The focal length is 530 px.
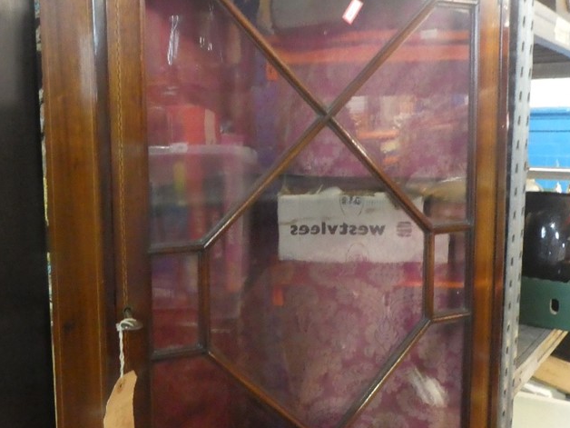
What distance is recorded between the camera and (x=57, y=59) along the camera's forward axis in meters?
0.40

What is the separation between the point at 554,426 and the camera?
1090mm

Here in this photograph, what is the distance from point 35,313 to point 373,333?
0.35m

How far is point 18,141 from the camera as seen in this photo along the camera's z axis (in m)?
0.42

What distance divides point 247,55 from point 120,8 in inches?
5.1

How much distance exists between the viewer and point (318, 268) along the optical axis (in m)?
0.58

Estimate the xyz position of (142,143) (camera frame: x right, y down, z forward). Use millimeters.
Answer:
(-117, -58, 428)

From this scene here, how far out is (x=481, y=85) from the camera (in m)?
0.56

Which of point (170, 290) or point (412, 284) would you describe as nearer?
point (170, 290)

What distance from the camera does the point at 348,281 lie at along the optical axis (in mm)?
591

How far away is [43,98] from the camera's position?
408 mm

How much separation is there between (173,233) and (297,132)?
156mm

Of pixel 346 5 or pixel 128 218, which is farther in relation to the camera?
pixel 346 5

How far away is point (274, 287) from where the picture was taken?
1.88 feet

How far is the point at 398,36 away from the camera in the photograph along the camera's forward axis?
1.75ft

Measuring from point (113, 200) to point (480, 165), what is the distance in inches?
14.8

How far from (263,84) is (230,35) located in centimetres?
5

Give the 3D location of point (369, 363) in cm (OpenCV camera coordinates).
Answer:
(9, 17, 59)

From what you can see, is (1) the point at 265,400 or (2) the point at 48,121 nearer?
(2) the point at 48,121

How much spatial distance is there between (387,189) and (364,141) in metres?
0.05

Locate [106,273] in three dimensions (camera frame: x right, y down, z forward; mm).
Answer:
(-145, 48, 423)
